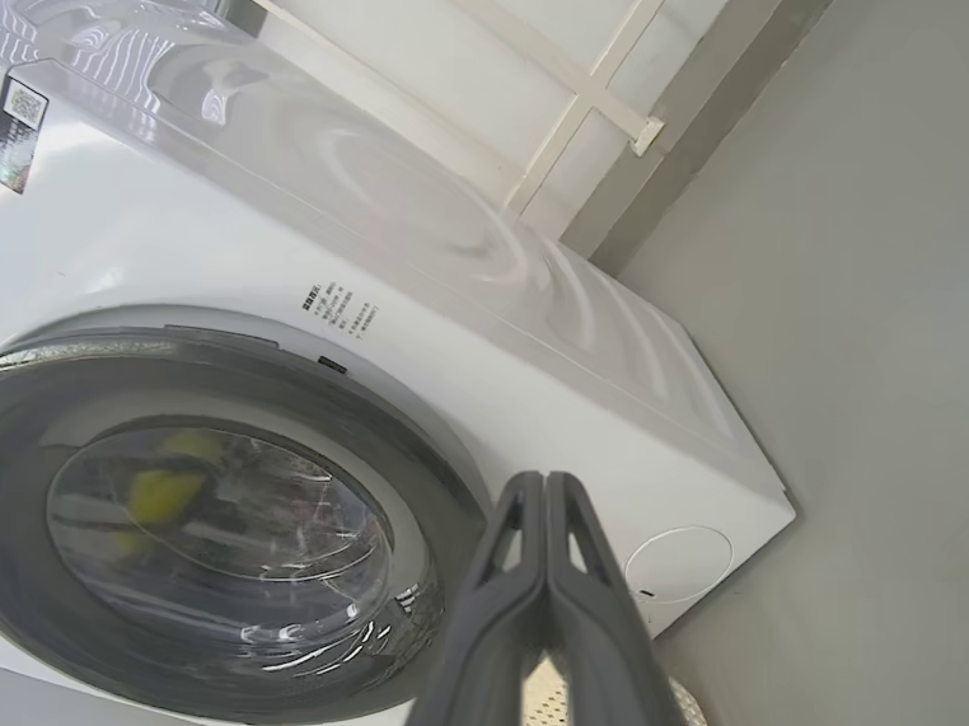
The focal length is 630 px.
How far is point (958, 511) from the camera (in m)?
0.457
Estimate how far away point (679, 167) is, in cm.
106.2
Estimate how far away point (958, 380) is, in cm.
50.3
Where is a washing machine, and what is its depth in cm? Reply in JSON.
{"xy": [185, 352], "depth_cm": 39.1}
